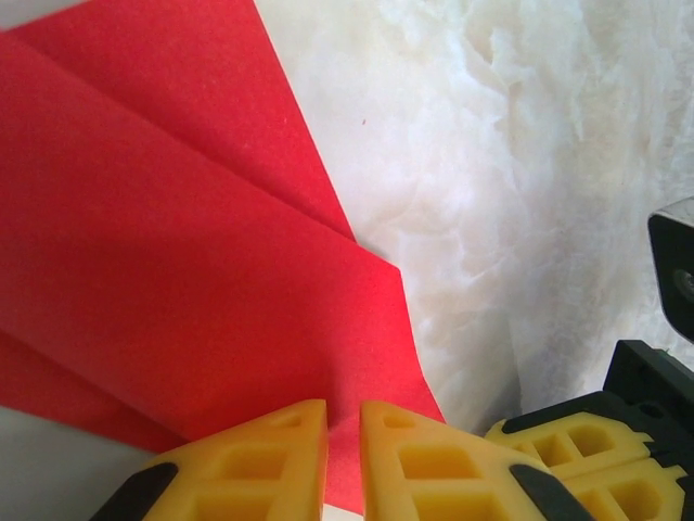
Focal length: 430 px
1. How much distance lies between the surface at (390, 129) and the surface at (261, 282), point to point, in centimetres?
Approximately 4.7 centimetres.
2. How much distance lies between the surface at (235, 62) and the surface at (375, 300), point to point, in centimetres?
Approximately 5.5 centimetres.
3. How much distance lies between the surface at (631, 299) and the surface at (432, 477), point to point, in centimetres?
Approximately 22.0 centimetres.
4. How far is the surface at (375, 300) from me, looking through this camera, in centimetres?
Looks like 9.6 centimetres.
